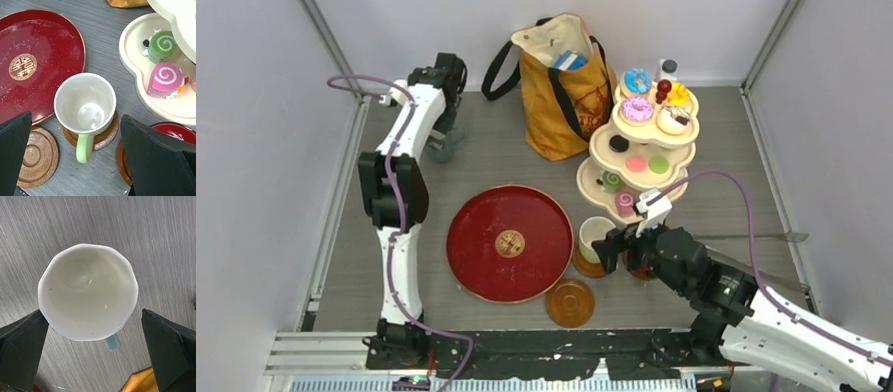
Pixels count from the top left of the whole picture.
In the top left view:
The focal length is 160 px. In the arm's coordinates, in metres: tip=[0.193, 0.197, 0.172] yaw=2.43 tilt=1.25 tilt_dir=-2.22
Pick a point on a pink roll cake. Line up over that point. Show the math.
Pink roll cake: pixel (165, 79)
Going straight down, the gripper lands at: (83, 127)
Offset right in the image: about 0.131 m
Offset up in the image: about 0.090 m
Image right, in the arm's axes = (cos(yaw), sin(yaw)) = (cos(2.43), sin(2.43)) = (-0.757, 0.653)
Image up, in the arm's axes = (-sin(yaw), cos(yaw)) = (-0.653, -0.757)
Move = offset right * image right + offset up * image up = 0.131 * (-0.757, 0.653) + 0.090 * (-0.653, -0.757) = (-0.158, 0.017) m
Target = tip + move = (0.193, 0.197) + (-0.158, 0.017) = (0.035, 0.214) m
Length of the move = sqrt((-0.158)^2 + 0.017^2) = 0.159 m
Lined up to begin with (within 0.02 m)? 0.159 >= 0.02, so no
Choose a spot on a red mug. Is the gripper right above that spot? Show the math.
Red mug: pixel (179, 132)
Going straight down, the gripper lands at: (83, 127)
Offset right in the image: about 0.119 m
Offset up in the image: about -0.005 m
Image right, in the arm's axes = (cos(yaw), sin(yaw)) = (cos(2.43), sin(2.43)) = (-0.757, 0.653)
Image up, in the arm's axes = (-sin(yaw), cos(yaw)) = (-0.653, -0.757)
Move = offset right * image right + offset up * image up = 0.119 * (-0.757, 0.653) + (-0.005) * (-0.653, -0.757) = (-0.087, 0.081) m
Target = tip + move = (0.193, 0.197) + (-0.087, 0.081) = (0.106, 0.278) m
Length of the move = sqrt((-0.087)^2 + 0.081^2) = 0.119 m
Lined up (within 0.02 m)? 0.119 >= 0.02, so no
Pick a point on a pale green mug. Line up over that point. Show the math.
Pale green mug: pixel (85, 106)
Going straight down, the gripper lands at: (83, 127)
Offset right in the image: about -0.011 m
Offset up in the image: about 0.058 m
Image right, in the arm's axes = (cos(yaw), sin(yaw)) = (cos(2.43), sin(2.43)) = (-0.757, 0.653)
Image up, in the arm's axes = (-sin(yaw), cos(yaw)) = (-0.653, -0.757)
Move = offset right * image right + offset up * image up = -0.011 * (-0.757, 0.653) + 0.058 * (-0.653, -0.757) = (-0.030, -0.051) m
Target = tip + move = (0.193, 0.197) + (-0.030, -0.051) = (0.163, 0.146) m
Length of the move = sqrt((-0.030)^2 + (-0.051)^2) = 0.059 m
Lined up to begin with (within 0.02 m)? 0.059 >= 0.02, so no
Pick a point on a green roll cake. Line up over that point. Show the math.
Green roll cake: pixel (160, 45)
Going straight down, the gripper lands at: (83, 127)
Offset right in the image: about 0.136 m
Offset up in the image: about 0.161 m
Image right, in the arm's axes = (cos(yaw), sin(yaw)) = (cos(2.43), sin(2.43)) = (-0.757, 0.653)
Image up, in the arm's axes = (-sin(yaw), cos(yaw)) = (-0.653, -0.757)
Move = offset right * image right + offset up * image up = 0.136 * (-0.757, 0.653) + 0.161 * (-0.653, -0.757) = (-0.208, -0.033) m
Target = tip + move = (0.193, 0.197) + (-0.208, -0.033) = (-0.015, 0.164) m
Length of the move = sqrt((-0.208)^2 + (-0.033)^2) = 0.211 m
Lined up to begin with (within 0.02 m)? 0.211 >= 0.02, so no
